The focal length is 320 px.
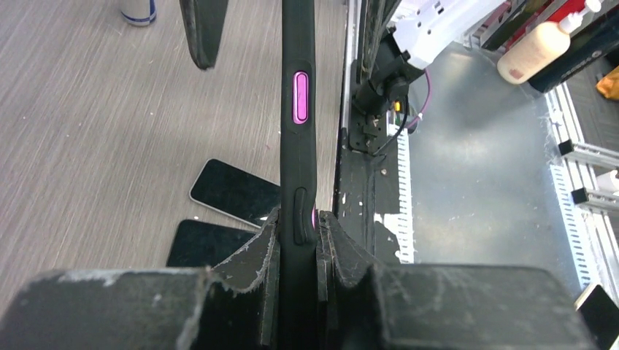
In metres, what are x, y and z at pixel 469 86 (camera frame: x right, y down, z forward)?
(0.351, -0.196, 0.686)

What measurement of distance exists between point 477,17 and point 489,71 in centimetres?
40.2

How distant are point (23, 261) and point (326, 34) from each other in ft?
1.948

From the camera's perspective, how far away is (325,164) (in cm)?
51.5

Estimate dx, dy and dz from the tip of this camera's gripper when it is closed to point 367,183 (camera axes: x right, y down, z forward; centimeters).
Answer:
(9.9, -0.6, 37.1)

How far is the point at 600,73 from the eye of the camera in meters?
2.395

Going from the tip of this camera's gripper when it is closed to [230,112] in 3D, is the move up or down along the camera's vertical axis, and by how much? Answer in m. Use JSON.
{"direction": "up", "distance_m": 0.119}

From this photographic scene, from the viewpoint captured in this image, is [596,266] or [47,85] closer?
[47,85]

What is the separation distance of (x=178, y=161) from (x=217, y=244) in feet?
0.438

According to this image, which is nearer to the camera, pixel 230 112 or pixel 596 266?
pixel 230 112

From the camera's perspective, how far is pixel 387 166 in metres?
0.543

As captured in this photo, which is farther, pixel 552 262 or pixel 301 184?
pixel 552 262

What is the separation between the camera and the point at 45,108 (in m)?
0.427

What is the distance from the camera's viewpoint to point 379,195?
0.516 m

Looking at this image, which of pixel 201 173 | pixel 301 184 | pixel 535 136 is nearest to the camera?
pixel 301 184

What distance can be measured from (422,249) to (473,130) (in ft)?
0.958

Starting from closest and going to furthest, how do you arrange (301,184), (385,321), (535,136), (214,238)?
(385,321) < (301,184) < (214,238) < (535,136)

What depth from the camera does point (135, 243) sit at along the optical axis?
1.294 feet

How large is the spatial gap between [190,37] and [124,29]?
482 millimetres

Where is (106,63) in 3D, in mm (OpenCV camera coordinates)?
(-309, -171, 477)

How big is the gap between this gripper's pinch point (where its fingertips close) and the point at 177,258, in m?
0.309

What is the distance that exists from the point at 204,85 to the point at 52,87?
0.205 m

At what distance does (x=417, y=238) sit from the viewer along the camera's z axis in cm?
50.4

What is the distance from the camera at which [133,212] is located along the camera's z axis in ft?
1.336

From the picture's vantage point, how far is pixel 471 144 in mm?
620

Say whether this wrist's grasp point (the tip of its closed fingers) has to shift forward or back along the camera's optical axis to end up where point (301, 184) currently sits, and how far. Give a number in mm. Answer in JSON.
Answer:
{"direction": "back", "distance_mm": 48}

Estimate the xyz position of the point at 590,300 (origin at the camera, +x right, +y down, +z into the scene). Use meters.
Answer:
(0.481, 0.213, 0.535)
